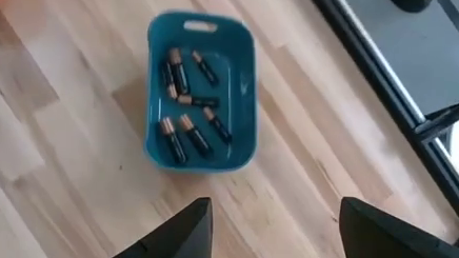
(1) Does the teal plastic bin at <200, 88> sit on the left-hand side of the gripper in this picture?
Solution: yes
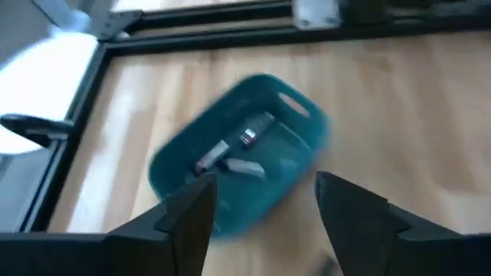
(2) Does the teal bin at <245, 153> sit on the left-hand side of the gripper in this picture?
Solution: yes
